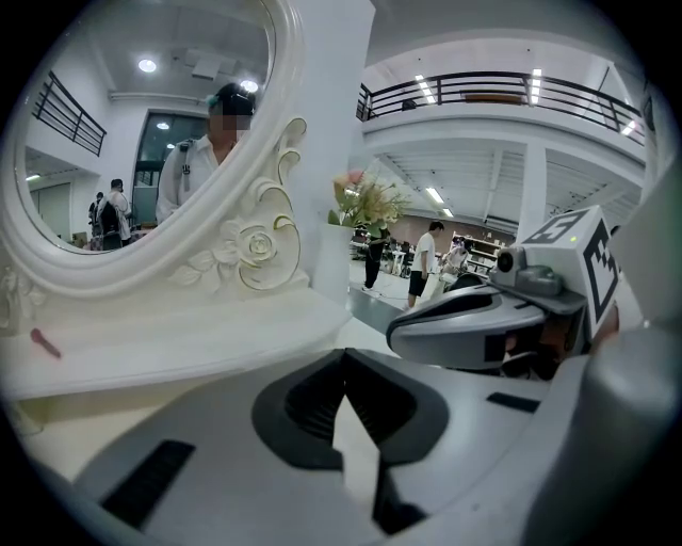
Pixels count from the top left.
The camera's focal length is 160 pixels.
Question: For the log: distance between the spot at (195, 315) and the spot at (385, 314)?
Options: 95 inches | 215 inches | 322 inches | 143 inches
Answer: 95 inches

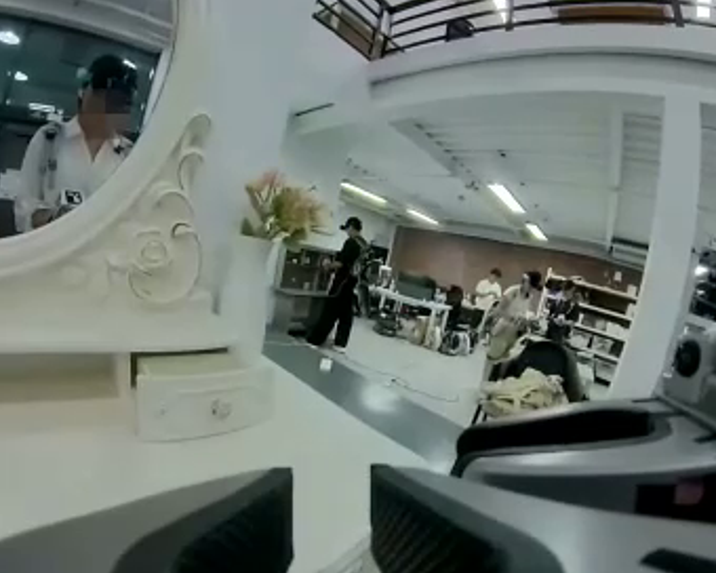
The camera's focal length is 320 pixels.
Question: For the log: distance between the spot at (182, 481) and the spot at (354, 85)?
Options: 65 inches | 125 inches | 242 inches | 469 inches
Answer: 125 inches

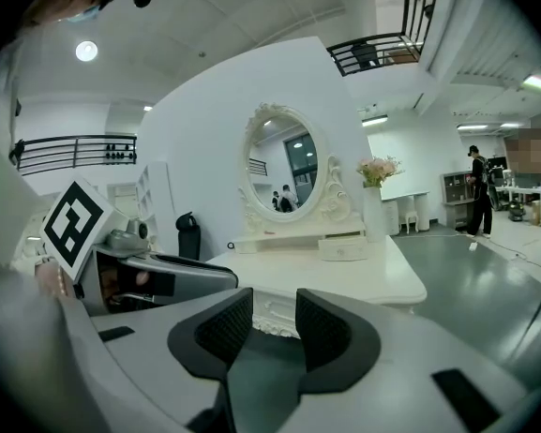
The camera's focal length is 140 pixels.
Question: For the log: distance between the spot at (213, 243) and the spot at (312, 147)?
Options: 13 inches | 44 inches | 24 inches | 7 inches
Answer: 44 inches

